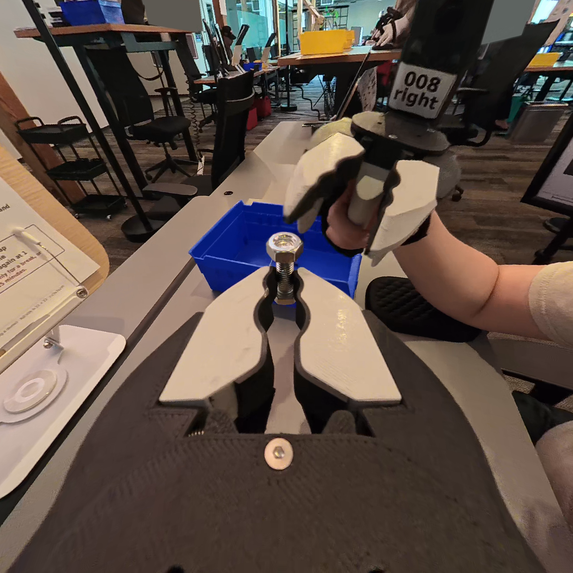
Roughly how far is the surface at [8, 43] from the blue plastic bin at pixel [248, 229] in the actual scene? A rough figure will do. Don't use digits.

Five hundred thirty-eight centimetres.

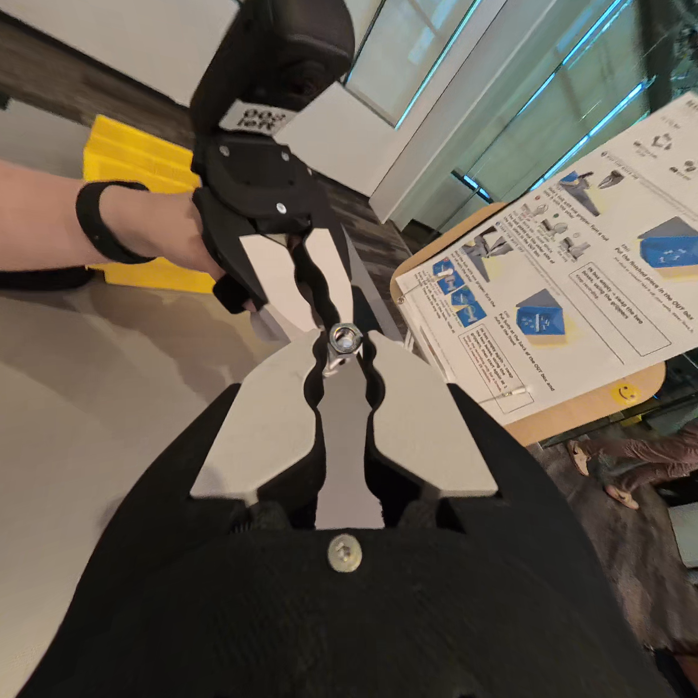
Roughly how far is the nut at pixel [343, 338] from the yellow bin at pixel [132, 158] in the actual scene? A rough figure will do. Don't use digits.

Fifty centimetres.

